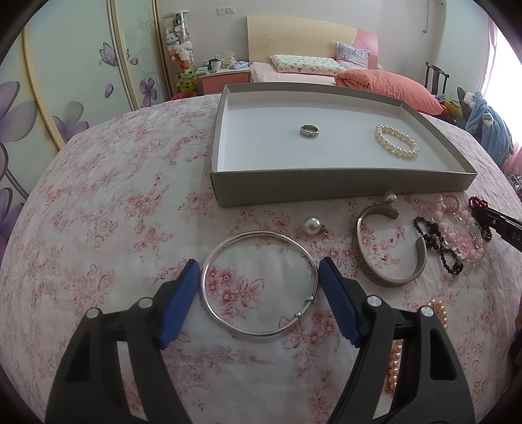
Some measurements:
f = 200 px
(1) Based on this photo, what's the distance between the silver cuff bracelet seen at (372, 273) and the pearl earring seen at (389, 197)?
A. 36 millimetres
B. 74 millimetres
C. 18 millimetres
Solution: B
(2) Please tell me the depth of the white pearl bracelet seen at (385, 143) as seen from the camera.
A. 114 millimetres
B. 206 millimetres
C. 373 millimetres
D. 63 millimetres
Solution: B
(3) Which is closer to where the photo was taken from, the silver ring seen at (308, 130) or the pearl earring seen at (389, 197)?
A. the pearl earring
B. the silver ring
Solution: A
